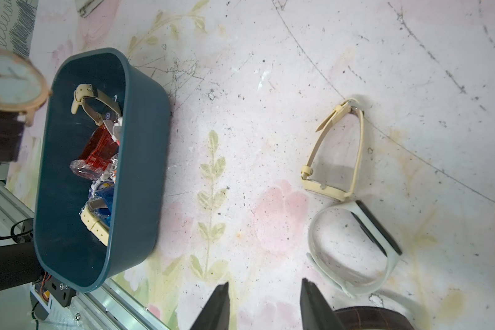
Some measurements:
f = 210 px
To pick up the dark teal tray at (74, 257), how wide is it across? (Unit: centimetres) Something like 16.5 centimetres.
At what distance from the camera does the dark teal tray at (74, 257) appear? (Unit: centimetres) The camera is 25.3 centimetres from the dark teal tray at (74, 257).
